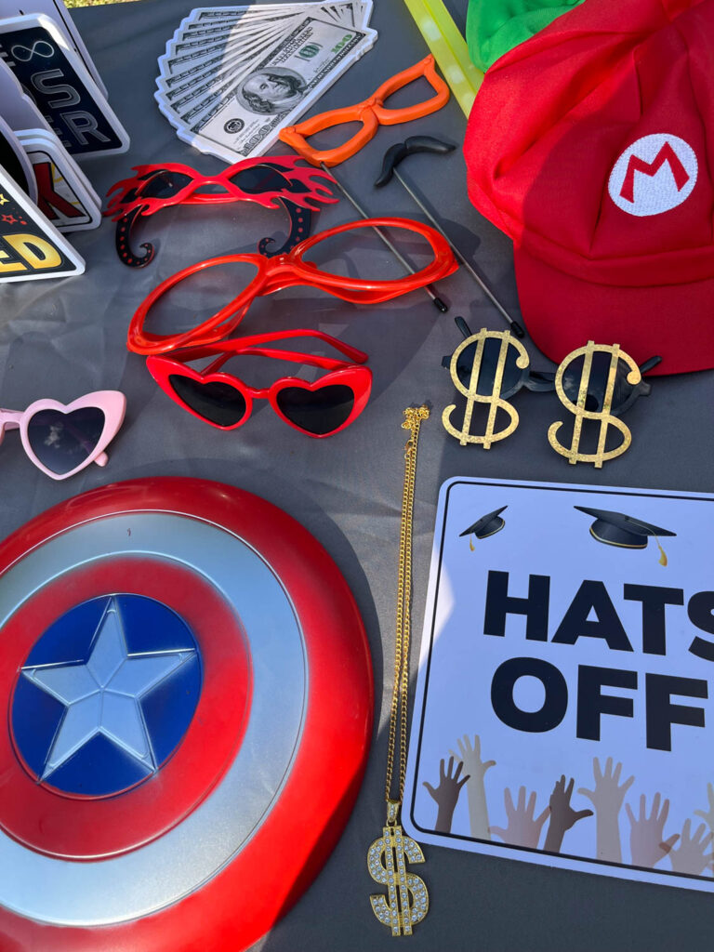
Am I right that the gold dollar sign sunglasses located at x=571, y=382 is closer to the camera than the orange eyeglasses, or not? Answer in JSON. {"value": true}
Please tell me the depth of the gold chain necklace as seen from the camera. (in mm) Answer in JSON. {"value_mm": 542}
Depth estimate for the spot at x=641, y=634, please. (in mm) Answer in JSON. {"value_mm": 562}
The red heart-shaped sunglasses located at x=282, y=394 is how far from the camera in mm? Answer in JSON. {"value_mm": 645}
So how far away from us is the spot at x=614, y=384 in this picture in mm? Answer in JSON. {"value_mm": 616}
